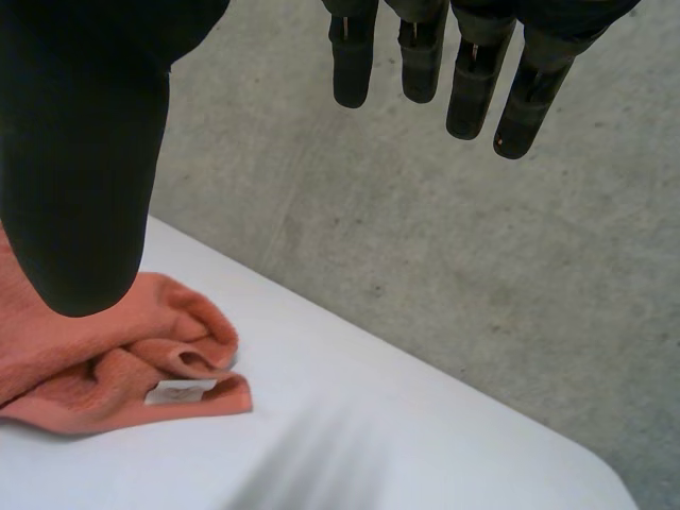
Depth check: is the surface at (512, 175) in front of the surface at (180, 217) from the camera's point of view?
yes

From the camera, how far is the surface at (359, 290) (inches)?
28.6

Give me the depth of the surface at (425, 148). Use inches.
26.4

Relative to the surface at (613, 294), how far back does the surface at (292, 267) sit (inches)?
5.6

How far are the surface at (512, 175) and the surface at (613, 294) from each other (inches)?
9.1

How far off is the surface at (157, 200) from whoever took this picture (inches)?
32.4

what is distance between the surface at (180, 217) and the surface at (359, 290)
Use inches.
14.9

